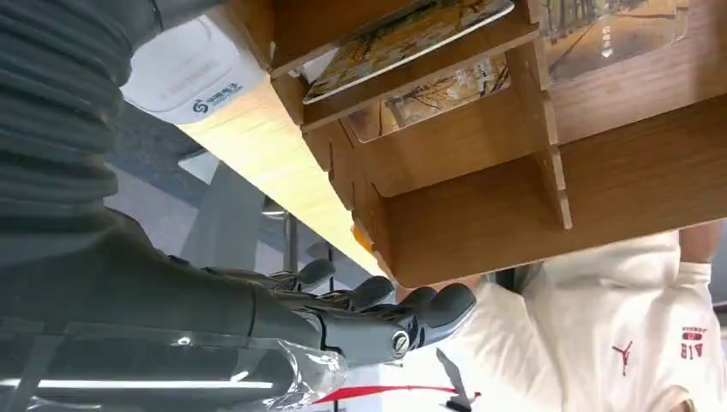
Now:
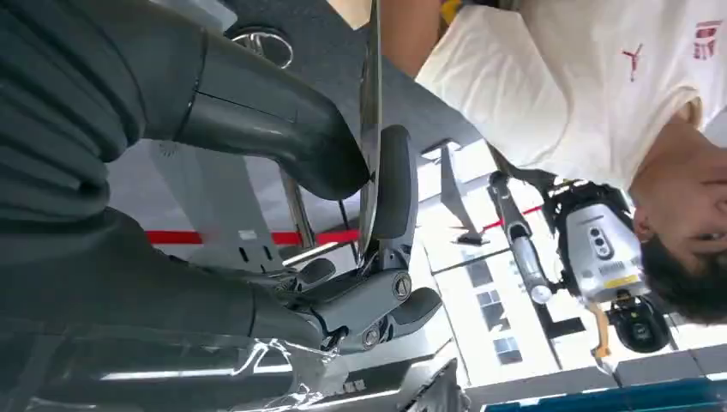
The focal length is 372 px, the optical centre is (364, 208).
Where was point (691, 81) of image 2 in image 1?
[681, 381]
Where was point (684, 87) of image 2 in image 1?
[675, 385]
